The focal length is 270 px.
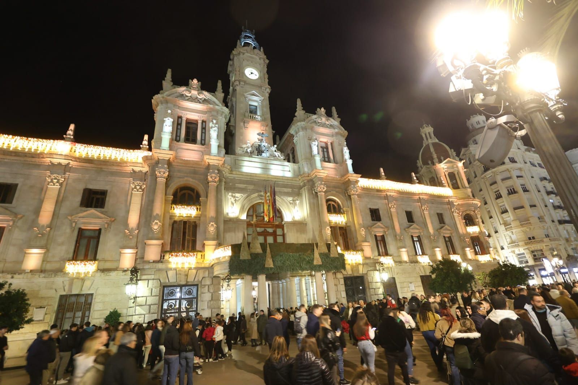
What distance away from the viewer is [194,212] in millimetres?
21953

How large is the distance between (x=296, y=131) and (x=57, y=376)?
1060 inches

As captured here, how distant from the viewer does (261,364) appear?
10430mm

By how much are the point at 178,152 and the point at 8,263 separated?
42.5 ft

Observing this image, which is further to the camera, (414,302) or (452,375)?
(414,302)

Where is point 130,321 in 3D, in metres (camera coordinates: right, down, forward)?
(-8.25, 6.70, 14.23)

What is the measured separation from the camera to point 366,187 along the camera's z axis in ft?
98.5

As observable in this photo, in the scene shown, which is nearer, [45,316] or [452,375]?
[452,375]

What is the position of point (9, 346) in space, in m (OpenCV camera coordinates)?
(-15.32, 8.48, 15.02)

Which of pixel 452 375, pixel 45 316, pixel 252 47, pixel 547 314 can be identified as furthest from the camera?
pixel 252 47

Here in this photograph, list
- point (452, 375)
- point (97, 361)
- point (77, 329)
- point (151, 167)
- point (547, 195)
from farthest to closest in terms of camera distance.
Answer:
point (547, 195) → point (151, 167) → point (77, 329) → point (452, 375) → point (97, 361)

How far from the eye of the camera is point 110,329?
39.4ft

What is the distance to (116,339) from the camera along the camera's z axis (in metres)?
5.36

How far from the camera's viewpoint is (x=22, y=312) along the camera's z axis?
13875mm

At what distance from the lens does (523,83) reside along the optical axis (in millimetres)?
5680

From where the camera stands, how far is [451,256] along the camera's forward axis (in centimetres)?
2991

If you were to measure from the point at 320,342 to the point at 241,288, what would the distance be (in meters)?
19.5

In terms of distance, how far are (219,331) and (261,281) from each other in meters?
6.21

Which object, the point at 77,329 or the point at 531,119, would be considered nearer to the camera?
the point at 531,119

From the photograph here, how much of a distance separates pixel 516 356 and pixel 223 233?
21.0m

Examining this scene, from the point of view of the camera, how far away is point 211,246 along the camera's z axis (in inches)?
805

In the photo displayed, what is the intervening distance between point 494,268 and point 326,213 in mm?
19683

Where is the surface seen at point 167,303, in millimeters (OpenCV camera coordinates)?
(-8241, 7520, 18516)
